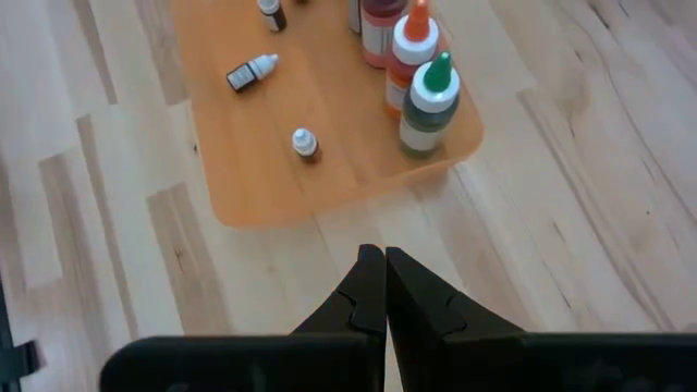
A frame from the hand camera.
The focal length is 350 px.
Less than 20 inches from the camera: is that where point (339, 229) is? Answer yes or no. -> yes
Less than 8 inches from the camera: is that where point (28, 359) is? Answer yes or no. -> no
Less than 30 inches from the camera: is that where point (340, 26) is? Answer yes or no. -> yes
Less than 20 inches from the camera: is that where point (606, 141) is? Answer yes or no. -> yes
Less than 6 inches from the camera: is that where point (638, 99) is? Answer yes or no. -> no
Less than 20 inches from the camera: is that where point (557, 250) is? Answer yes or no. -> yes
